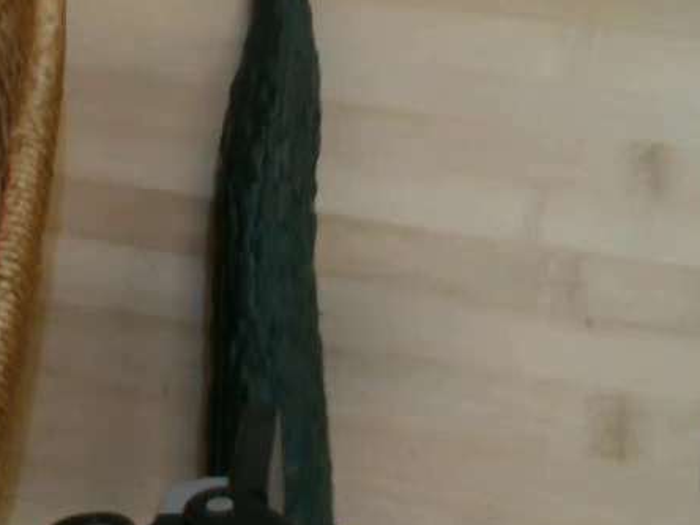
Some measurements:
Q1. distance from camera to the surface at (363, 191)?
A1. It's 0.344 m away.

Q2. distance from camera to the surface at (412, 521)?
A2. It's 0.296 m away.

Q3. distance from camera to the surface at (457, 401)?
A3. It's 0.312 m away.

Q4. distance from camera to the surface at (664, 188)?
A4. It's 0.344 m away.

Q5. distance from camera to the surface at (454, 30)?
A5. It's 0.372 m away.

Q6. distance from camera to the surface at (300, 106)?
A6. It's 0.324 m away.

